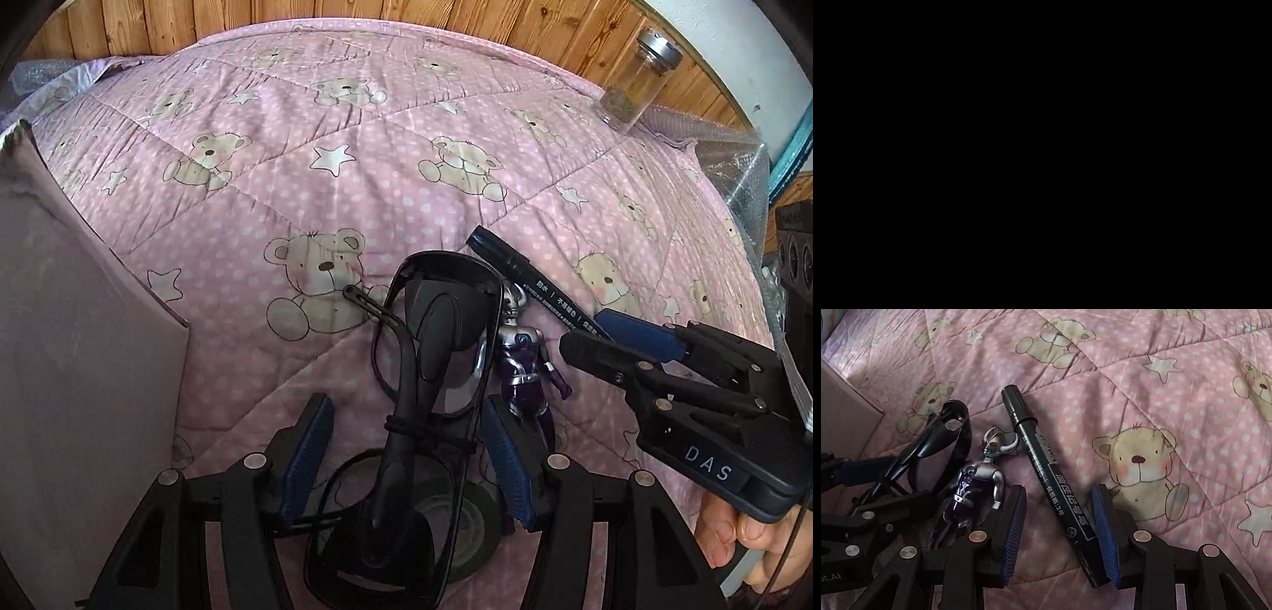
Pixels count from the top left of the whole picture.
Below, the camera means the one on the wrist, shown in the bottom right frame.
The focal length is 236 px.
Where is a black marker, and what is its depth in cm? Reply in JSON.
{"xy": [1051, 479], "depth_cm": 12.1}
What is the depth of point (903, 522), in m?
0.10
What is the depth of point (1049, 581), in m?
0.11
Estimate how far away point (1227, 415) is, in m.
0.12
